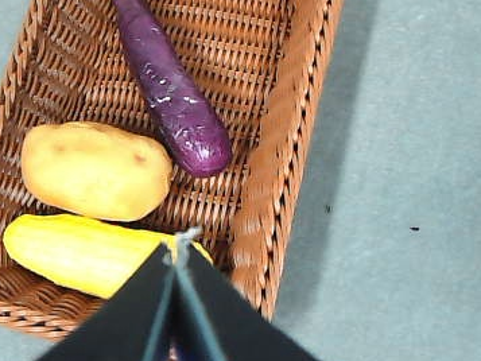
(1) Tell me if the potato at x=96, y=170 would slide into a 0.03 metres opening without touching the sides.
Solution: no
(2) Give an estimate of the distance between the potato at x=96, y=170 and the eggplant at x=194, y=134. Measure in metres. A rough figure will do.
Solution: about 0.06 metres
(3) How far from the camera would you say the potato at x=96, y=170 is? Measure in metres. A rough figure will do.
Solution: about 0.35 metres
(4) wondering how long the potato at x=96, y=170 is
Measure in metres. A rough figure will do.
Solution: about 0.09 metres
